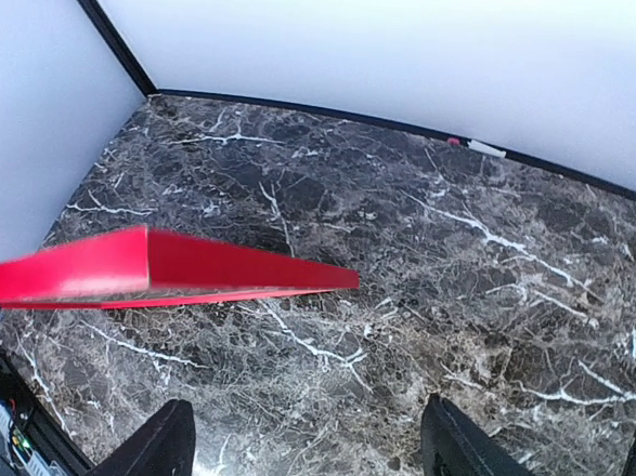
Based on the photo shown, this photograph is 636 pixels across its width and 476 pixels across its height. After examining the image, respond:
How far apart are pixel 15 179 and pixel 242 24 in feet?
1.910

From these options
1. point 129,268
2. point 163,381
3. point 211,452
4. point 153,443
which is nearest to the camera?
point 153,443

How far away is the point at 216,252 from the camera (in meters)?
0.150

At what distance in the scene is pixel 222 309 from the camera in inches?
19.92

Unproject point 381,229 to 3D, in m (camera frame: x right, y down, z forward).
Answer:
(0.089, -0.011, 0.512)

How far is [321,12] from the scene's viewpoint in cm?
48.1

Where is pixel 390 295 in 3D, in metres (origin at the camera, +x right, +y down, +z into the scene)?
(0.093, 0.074, 0.465)

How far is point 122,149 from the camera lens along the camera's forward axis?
2.428 feet

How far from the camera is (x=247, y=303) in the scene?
503 mm

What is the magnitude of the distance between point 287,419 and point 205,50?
0.676 meters

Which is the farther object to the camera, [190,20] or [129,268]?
[190,20]

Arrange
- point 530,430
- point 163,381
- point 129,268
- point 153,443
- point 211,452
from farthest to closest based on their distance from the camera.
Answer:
point 163,381
point 211,452
point 530,430
point 129,268
point 153,443

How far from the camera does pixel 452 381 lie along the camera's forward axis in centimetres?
39.8

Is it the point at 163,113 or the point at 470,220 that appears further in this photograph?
the point at 163,113

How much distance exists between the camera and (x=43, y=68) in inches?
23.25

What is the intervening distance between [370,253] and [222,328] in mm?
227

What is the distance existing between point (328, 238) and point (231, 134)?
305 millimetres

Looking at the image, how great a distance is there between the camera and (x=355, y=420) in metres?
0.401

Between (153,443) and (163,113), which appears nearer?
(153,443)

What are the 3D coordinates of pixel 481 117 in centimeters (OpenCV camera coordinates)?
(25.6, -18.7, 52.1)

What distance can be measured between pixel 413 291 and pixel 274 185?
0.905ft

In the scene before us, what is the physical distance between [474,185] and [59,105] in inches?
33.66

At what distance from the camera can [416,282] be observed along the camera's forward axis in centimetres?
46.6
